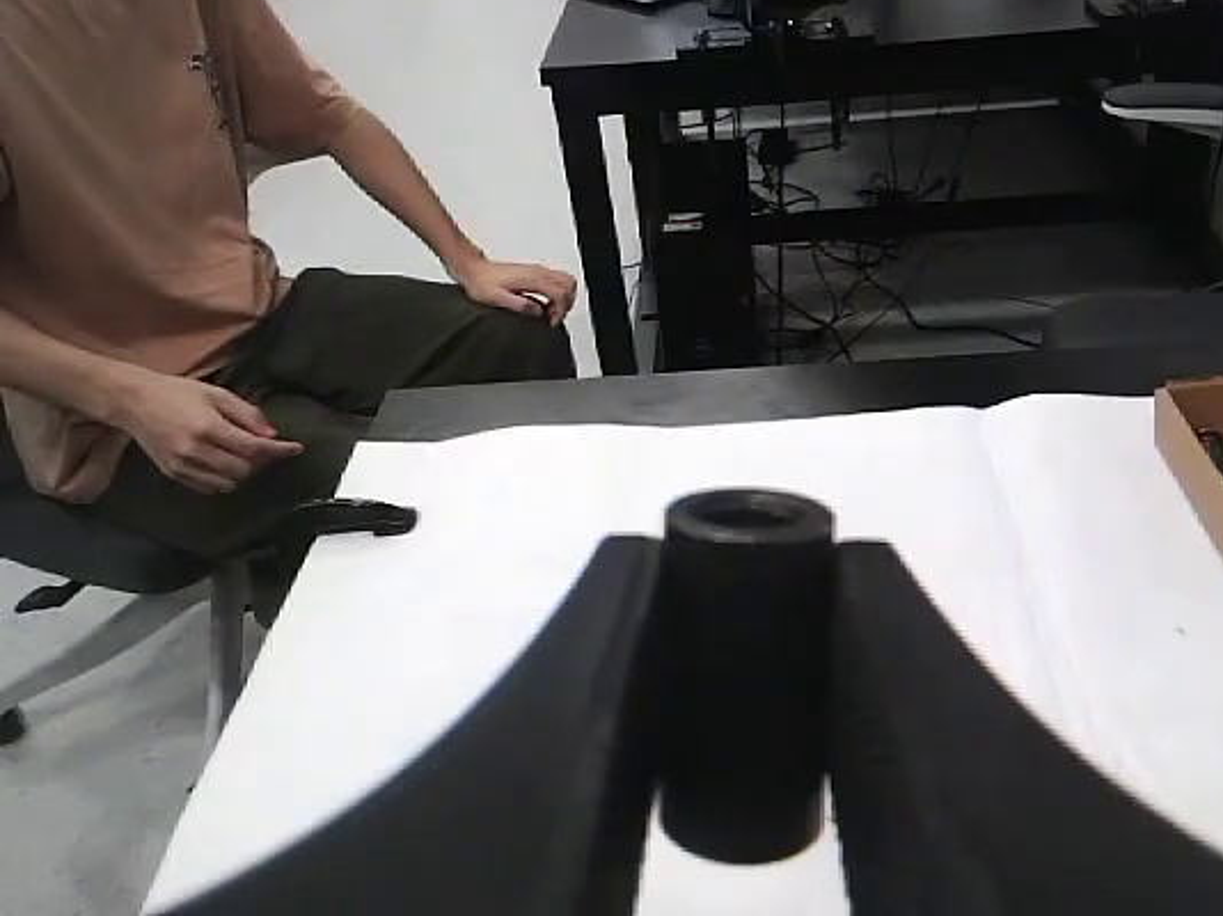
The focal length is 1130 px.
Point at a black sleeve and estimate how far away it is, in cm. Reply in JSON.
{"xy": [743, 669], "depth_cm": 10.6}
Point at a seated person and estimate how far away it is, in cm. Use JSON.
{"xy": [163, 204], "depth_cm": 120.4}
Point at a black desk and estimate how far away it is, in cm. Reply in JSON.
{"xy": [963, 26], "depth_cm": 147.2}
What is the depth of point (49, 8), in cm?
105.4
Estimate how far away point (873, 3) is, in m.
1.580
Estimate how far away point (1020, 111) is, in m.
2.906
